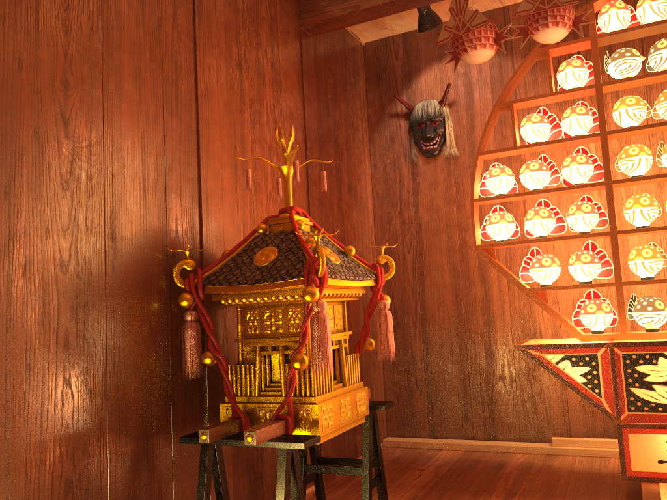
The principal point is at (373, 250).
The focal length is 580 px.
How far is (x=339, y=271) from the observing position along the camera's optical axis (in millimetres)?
1946

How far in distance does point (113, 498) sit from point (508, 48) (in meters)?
2.97

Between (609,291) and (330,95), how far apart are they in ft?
6.09

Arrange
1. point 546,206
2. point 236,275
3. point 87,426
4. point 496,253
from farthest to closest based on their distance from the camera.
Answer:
point 496,253 → point 546,206 → point 236,275 → point 87,426

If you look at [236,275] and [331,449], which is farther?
[331,449]

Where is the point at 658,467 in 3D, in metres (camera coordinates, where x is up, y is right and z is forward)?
(-0.85, 1.11, 2.24)

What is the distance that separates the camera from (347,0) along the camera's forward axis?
287 centimetres

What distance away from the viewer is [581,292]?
3.11 m

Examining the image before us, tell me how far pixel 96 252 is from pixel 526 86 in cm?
252

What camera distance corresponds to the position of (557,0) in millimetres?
2352

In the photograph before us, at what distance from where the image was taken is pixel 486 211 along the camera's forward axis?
3345mm

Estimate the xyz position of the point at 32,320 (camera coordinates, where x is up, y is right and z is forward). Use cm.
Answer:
(-18, -89, 150)

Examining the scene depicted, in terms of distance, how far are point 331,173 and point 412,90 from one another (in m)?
0.86

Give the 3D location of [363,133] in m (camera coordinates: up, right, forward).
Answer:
(0.73, -0.06, 3.61)

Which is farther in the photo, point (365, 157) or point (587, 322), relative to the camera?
point (365, 157)

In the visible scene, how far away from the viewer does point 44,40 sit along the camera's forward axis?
161 centimetres

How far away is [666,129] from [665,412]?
1186 mm

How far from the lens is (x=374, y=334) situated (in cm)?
348

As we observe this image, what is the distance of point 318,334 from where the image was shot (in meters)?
1.72

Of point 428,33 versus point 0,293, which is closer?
point 0,293

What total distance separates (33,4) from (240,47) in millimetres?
976

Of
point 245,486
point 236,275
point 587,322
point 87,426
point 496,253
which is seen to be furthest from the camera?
point 496,253

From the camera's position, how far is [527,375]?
319cm
